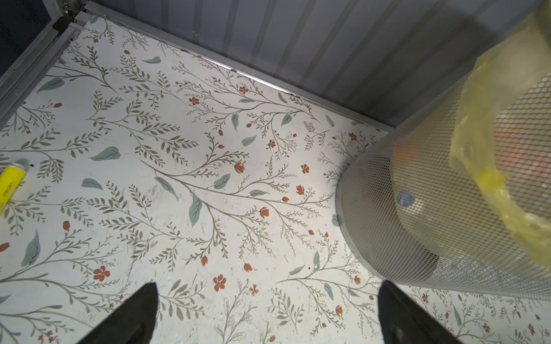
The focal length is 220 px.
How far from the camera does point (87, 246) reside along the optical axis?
0.237m

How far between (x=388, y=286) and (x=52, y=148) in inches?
14.19

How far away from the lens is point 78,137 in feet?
0.885

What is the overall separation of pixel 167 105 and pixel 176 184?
0.122 meters

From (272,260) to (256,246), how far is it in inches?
1.15

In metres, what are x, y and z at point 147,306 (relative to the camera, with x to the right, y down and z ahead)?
(-0.051, 0.050, 0.086)

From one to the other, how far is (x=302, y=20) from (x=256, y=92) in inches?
5.25

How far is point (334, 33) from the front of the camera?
0.381m

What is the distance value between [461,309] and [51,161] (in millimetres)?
652

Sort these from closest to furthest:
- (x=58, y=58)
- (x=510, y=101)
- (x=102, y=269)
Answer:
1. (x=510, y=101)
2. (x=102, y=269)
3. (x=58, y=58)

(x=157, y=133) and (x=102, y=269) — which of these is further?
(x=157, y=133)

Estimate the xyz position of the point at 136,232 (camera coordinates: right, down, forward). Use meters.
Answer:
(-0.166, 0.068, 0.259)

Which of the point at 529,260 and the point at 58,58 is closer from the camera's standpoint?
the point at 529,260

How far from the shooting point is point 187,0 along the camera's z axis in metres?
0.358

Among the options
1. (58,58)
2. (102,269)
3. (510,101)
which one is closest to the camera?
(510,101)

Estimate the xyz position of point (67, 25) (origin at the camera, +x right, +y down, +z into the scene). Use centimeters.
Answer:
(-34.4, -22.8, 34.7)

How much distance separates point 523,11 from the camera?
32.8cm

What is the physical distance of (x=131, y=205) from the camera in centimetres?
26.6

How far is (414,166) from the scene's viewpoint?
26.6 cm

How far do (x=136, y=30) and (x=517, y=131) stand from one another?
49.9 cm

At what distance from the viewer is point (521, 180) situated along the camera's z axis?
167 millimetres

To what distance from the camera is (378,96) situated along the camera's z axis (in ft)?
1.601
